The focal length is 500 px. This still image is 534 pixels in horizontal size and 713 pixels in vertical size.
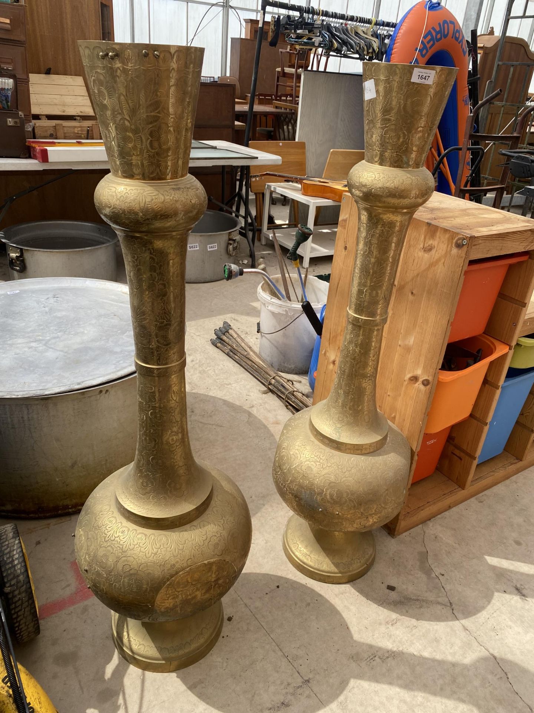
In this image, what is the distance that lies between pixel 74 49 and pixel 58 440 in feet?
13.9

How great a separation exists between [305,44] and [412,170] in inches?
162

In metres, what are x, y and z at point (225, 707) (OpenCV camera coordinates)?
(-0.12, 0.97, 1.39)

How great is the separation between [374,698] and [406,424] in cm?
84

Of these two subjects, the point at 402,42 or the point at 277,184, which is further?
the point at 277,184

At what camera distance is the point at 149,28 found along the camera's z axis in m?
9.95

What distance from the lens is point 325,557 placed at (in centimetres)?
178

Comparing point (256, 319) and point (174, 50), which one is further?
point (256, 319)

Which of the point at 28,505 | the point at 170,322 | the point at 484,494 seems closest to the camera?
the point at 170,322

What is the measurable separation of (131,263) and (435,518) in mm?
1714

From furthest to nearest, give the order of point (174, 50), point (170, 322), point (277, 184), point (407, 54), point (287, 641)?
point (277, 184) → point (407, 54) → point (287, 641) → point (170, 322) → point (174, 50)

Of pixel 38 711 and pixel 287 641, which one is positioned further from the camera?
pixel 287 641

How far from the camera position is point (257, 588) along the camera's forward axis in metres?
1.73

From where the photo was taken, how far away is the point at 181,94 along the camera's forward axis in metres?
0.83

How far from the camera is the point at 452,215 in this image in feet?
5.55

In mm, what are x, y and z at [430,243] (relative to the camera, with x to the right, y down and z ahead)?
(513, -354, 1578)

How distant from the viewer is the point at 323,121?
5344mm

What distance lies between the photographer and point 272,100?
9.27 metres

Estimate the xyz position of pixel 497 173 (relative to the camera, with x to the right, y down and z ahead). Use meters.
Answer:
(3.58, -2.84, 7.80)

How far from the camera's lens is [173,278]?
99 cm

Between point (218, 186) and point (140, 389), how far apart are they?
455 centimetres

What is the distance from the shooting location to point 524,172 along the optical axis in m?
3.95

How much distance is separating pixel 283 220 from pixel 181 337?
5.16m
